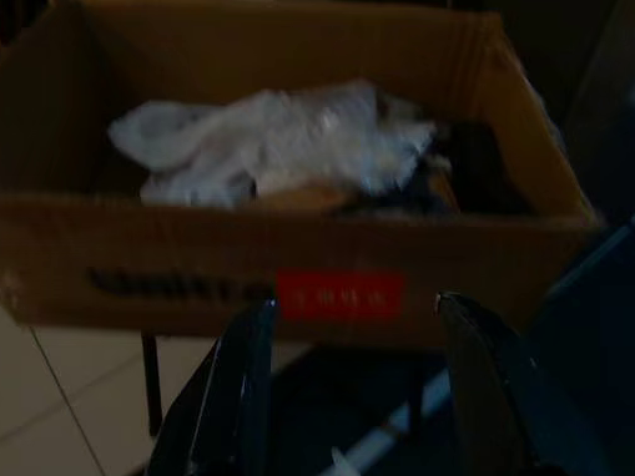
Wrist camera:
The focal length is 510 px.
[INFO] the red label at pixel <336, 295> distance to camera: 38.7 cm
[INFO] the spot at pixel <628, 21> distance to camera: 55.5 cm
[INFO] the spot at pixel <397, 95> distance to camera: 59.1 cm
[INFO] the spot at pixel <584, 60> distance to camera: 60.4 cm
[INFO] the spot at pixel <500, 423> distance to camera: 7.4 cm
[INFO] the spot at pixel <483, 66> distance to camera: 55.4 cm
